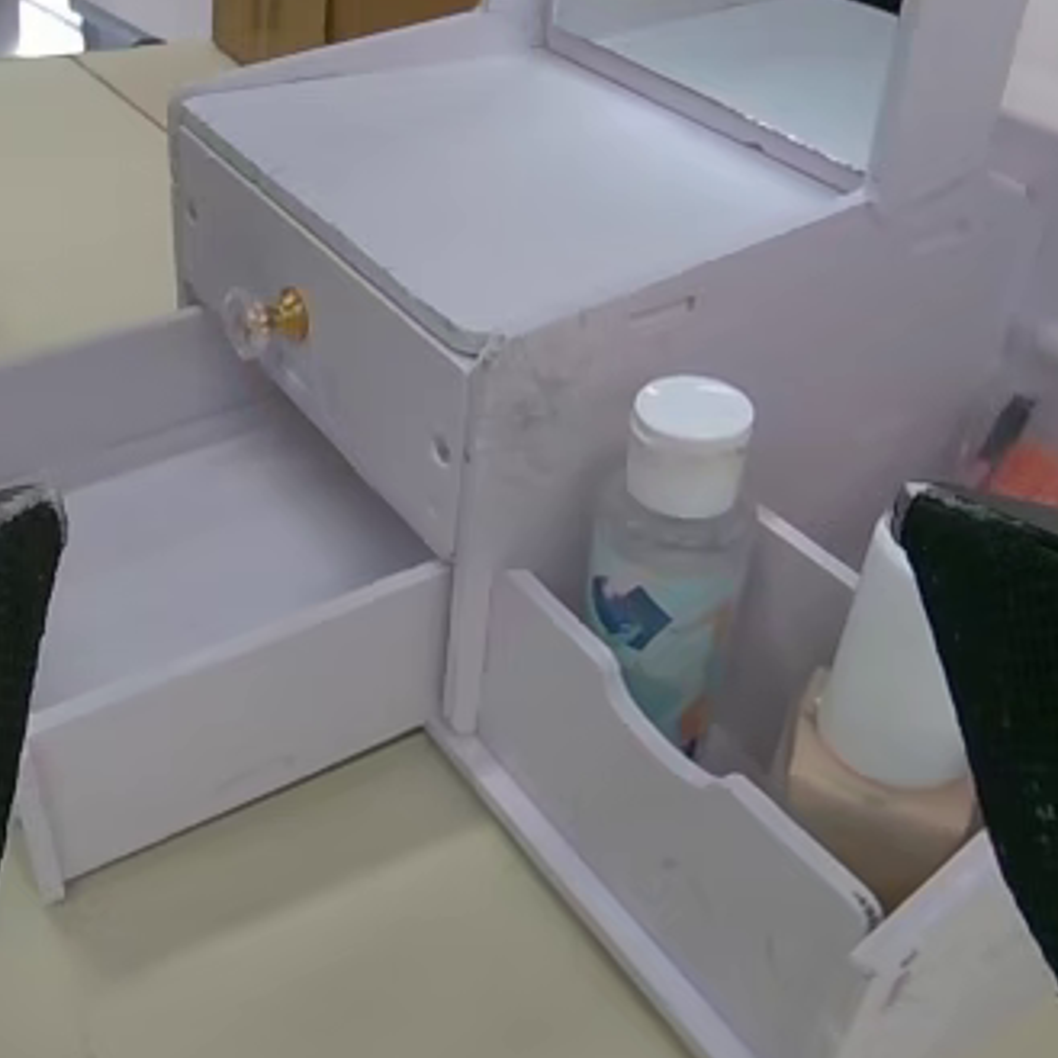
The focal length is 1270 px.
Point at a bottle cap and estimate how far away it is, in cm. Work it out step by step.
Pixel: (689, 419)
Opposite edges: (677, 514), (700, 378)
Size in the image = √((700 - 677)² + (514 - 378)²) = 138 px
Actual size ≈ 2.7 cm
Distance = focal length · actual size / size in the image = 1270 · 2.7 / 138 = 24.8 cm
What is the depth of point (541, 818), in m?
0.277
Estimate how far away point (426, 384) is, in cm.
26.6
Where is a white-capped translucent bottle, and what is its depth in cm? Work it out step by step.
Pixel: (670, 554)
Opposite edges: (594, 543), (745, 573)
Size in the image = √((745 - 594)² + (573 - 543)²) = 154 px
Actual size ≈ 3.1 cm
Distance = focal length · actual size / size in the image = 1270 · 3.1 / 154 = 25.6 cm
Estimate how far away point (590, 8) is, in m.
0.378
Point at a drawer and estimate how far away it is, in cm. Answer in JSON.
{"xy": [155, 731], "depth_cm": 26.4}
